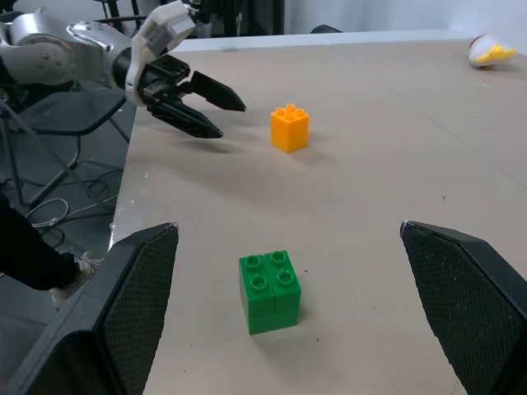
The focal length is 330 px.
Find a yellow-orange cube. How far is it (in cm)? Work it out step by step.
Pixel: (290, 121)
Edges: (289, 104), (289, 151)
Size in the image = 151 − 104 = 47 px
Real size ≈ 5.1 cm
Distance = focal length × real size / size in the image = 330 × 5.1 / 47 = 35.8 cm
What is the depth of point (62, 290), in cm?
95.4
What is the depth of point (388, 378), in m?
0.173
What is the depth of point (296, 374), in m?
0.177
